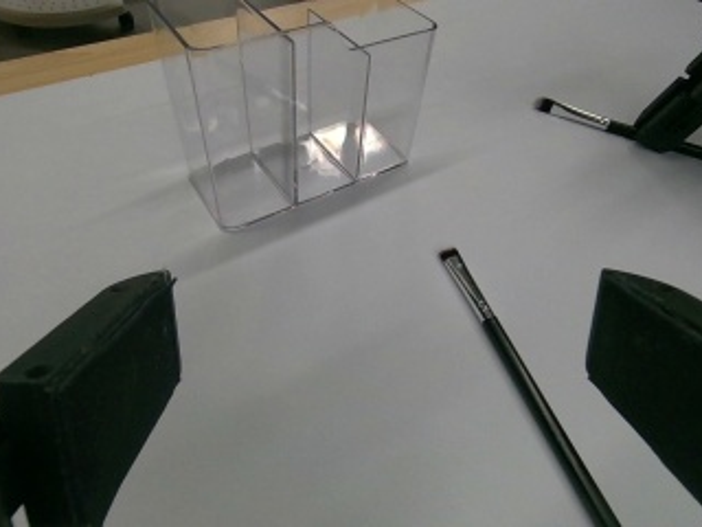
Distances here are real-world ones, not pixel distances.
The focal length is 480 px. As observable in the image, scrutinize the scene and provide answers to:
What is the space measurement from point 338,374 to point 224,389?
0.05 m

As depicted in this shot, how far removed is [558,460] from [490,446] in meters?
0.03

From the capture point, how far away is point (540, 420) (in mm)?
197

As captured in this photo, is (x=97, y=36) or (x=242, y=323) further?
(x=97, y=36)

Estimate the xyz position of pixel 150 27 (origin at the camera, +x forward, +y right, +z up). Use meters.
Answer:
(1.624, -0.701, 0.822)

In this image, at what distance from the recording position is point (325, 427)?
191mm

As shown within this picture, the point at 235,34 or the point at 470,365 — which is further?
the point at 235,34

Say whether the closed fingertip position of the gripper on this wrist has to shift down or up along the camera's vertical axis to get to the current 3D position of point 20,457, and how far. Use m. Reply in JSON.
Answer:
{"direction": "down", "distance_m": 0.017}

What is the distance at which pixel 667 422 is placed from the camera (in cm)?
7.7

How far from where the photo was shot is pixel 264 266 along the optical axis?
0.793 feet

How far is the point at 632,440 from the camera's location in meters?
0.20

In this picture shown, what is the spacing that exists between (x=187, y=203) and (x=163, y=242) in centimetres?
3.2

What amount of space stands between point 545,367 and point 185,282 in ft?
0.57

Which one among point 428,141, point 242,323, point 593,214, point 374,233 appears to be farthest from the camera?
point 428,141

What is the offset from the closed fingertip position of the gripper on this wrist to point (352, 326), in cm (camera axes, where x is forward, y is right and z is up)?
(10.9, -0.5, -2.2)

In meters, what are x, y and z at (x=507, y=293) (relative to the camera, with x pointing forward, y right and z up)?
(0.242, 0.079, -0.015)

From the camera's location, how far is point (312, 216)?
268 millimetres

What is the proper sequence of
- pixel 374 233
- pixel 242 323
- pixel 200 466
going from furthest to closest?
1. pixel 374 233
2. pixel 242 323
3. pixel 200 466

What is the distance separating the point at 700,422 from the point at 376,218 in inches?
8.20

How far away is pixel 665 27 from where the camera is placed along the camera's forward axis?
0.47 meters

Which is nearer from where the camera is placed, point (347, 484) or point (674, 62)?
point (347, 484)

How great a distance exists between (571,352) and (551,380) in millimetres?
20

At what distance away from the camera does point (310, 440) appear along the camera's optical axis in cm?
18.7

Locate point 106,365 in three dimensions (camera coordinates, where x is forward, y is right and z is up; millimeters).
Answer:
(67, -35, -15)

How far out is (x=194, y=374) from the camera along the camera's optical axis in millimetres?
201

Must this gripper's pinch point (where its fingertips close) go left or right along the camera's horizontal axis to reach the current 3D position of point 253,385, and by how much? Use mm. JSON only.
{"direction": "left", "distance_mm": 47}

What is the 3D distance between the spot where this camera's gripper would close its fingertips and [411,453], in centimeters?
10.0
